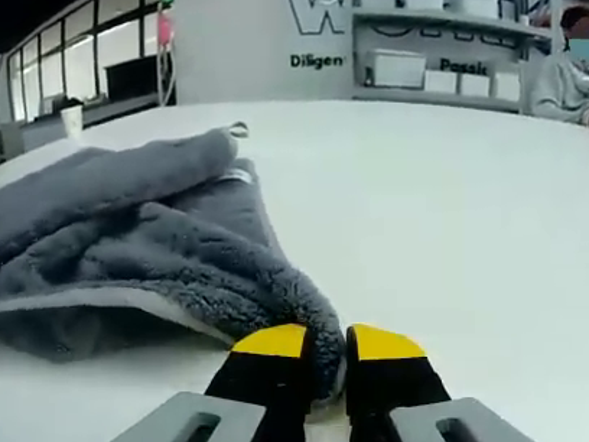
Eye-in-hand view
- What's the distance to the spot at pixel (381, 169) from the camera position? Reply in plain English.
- The camera sees the spot at pixel (381, 169) at a depth of 32.0 centimeters.
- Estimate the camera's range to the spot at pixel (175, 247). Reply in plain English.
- The range from the camera to the spot at pixel (175, 247) is 16.2 centimeters.
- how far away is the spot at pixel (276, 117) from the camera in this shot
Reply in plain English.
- The spot at pixel (276, 117) lies at roughly 65.4 centimeters from the camera.
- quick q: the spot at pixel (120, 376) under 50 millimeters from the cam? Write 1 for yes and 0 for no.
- 0
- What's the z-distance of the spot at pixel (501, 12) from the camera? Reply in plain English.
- The camera is separated from the spot at pixel (501, 12) by 168.9 centimeters.
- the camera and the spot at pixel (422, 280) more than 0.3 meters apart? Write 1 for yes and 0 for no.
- 0
